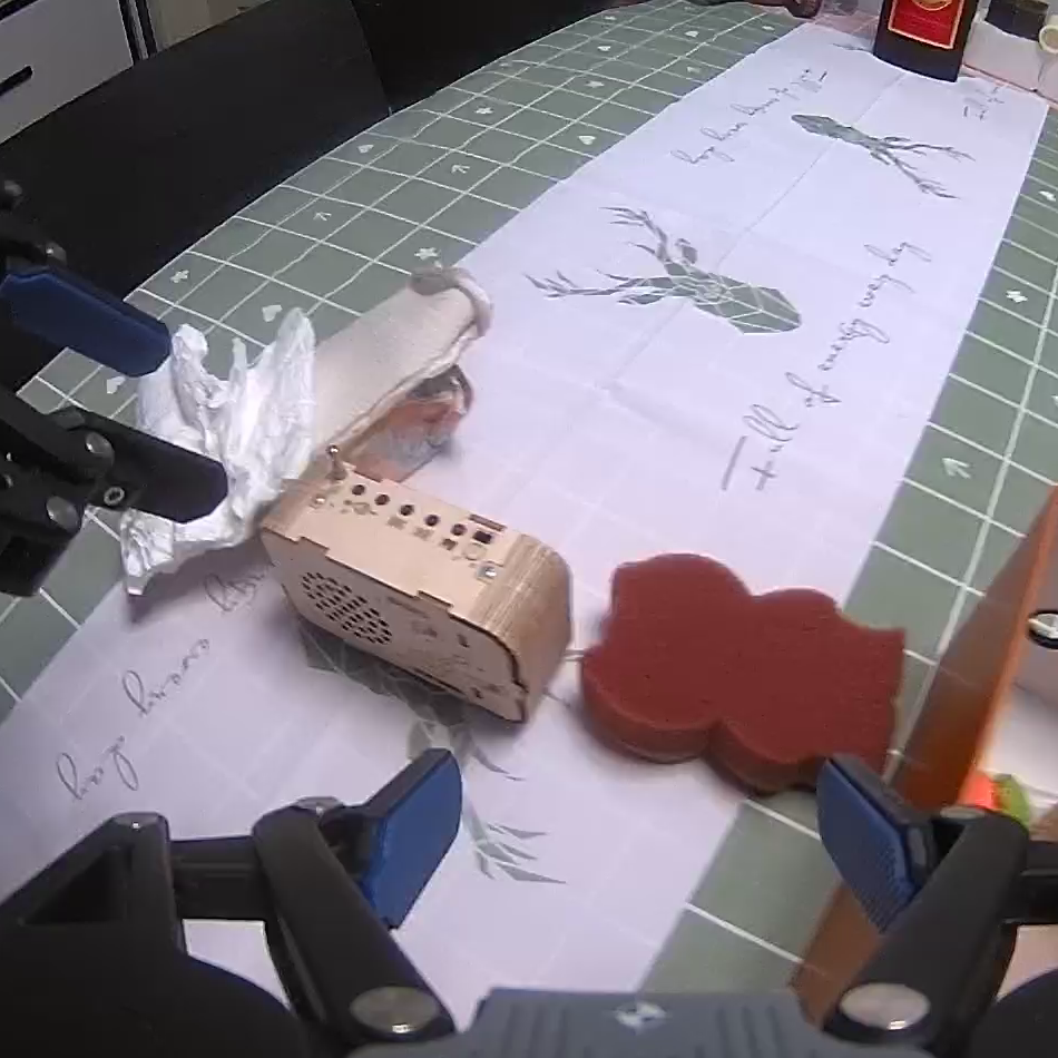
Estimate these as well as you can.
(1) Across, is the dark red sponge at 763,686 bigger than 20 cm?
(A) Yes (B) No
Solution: B
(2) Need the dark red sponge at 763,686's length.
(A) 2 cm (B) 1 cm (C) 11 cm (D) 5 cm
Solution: C
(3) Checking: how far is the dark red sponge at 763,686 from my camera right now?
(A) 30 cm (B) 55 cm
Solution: A
